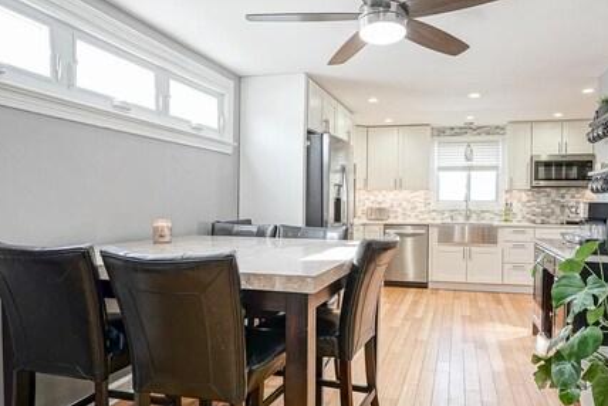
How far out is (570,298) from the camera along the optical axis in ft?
6.11

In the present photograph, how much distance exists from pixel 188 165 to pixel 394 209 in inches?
153

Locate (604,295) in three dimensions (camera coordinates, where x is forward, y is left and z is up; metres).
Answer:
(1.78, -1.39, -0.43)

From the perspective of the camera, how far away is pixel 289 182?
3.88 metres

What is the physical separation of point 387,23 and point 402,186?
432 centimetres

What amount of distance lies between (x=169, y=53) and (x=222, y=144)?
877mm

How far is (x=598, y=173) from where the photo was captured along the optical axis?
3.19m

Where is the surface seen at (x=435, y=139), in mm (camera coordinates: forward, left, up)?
(6141, -2000, 951)

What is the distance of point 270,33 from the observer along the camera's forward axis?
9.70ft

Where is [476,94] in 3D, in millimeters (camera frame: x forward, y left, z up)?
(4330, -1865, 1167)

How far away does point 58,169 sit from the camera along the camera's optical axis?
231cm

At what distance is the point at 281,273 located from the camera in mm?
1430

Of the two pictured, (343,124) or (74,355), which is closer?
(74,355)

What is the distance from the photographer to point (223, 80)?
384 centimetres

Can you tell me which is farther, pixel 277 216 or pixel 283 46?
pixel 277 216

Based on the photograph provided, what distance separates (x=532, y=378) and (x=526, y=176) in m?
3.59

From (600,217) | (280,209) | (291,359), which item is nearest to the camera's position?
(291,359)

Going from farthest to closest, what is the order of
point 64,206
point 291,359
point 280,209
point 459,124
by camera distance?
1. point 459,124
2. point 280,209
3. point 64,206
4. point 291,359

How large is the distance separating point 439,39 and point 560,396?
1845mm

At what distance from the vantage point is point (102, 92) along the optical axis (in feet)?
8.61

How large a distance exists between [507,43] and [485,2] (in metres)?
1.33

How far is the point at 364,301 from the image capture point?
175cm

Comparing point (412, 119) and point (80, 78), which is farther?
point (412, 119)
